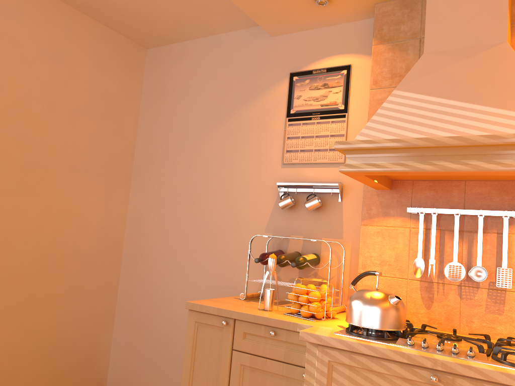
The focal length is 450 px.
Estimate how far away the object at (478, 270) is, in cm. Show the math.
Edges: (479, 215), (479, 282)
True size: about 30.7 cm
Size in pixels = 282 - 215 = 67 px
Distance from the camera = focal length * true size / size in pixels = 450 * 30.7 / 67 = 206.2 cm
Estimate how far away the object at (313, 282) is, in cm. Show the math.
Edges: (295, 280), (327, 283)
True size: about 17.9 cm
Size in pixels = sqrt((327 - 295)^2 + (283 - 280)^2) = 32 px
Distance from the camera = focal length * true size / size in pixels = 450 * 17.9 / 32 = 251.7 cm
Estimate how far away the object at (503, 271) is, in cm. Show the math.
Edges: (506, 215), (503, 287)
True size: about 31.8 cm
Size in pixels = sqrt((506 - 503)^2 + (287 - 215)^2) = 72 px
Distance from the camera = focal length * true size / size in pixels = 450 * 31.8 / 72 = 198.8 cm
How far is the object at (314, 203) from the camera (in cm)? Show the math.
Edges: (305, 205), (319, 198)
True size: about 9.5 cm
Size in pixels = sqrt((319 - 305)^2 + (205 - 198)^2) = 16 px
Distance from the camera = focal length * true size / size in pixels = 450 * 9.5 / 16 = 267.2 cm
